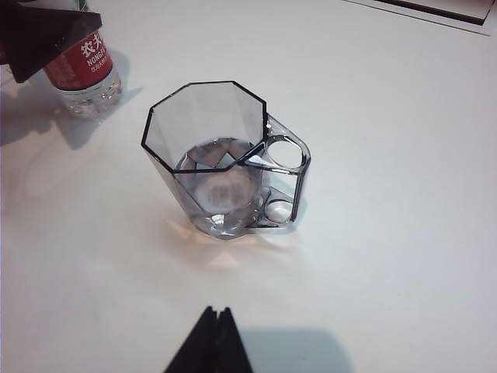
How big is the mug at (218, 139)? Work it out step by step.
Physical size: about 12.4 cm
Opposite edges: (183, 86), (277, 227)
Size in pixels = sqrt((277 - 183)^2 + (227 - 86)^2) = 169 px
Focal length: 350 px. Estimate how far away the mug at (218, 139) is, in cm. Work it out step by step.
Distance = focal length * physical size / size in pixels = 350 * 12.4 / 169 = 25.7 cm
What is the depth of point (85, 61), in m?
0.33
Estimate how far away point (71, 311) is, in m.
0.26
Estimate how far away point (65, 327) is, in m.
0.26
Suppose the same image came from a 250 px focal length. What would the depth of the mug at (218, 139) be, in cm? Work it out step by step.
Distance = focal length * physical size / size in pixels = 250 * 12.4 / 169 = 18.3 cm
